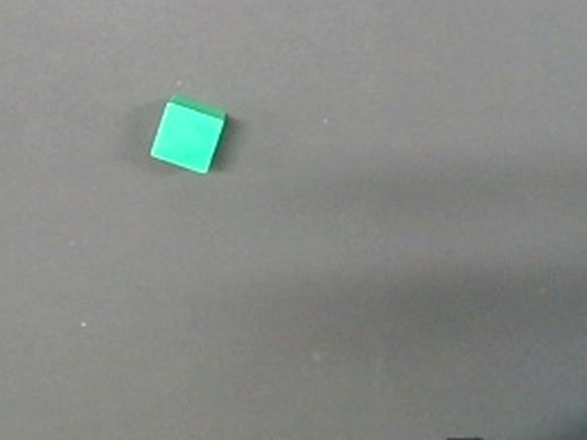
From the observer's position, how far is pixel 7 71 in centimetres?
53.0

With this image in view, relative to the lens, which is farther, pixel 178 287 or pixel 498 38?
pixel 178 287

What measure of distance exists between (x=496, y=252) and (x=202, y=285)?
7.75 inches

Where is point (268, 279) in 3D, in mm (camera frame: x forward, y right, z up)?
(572, -17, -39)

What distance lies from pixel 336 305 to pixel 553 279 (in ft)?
0.479

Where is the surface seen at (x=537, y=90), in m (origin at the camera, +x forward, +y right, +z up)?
(0.546, 0.156, 0.083)

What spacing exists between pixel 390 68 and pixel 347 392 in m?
0.224

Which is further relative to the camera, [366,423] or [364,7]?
[366,423]

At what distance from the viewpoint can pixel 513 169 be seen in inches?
22.00

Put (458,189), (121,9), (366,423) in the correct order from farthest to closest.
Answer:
(366,423) → (458,189) → (121,9)

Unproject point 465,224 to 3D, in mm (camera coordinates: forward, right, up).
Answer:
(567, 113, -2)

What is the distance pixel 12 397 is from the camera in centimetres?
58.8

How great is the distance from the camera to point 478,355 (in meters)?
0.591

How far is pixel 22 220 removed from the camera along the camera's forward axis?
1.823 feet

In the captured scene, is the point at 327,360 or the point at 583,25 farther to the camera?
the point at 327,360

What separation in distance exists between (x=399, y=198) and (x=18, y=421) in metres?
0.306

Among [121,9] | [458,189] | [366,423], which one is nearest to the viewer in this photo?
[121,9]

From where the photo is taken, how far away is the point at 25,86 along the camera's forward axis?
0.533m

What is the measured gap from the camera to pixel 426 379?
59.5cm

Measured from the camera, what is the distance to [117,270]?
56.7 cm

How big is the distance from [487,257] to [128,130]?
251 millimetres

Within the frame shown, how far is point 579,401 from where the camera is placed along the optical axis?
60.2cm

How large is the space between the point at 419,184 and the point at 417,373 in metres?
0.132
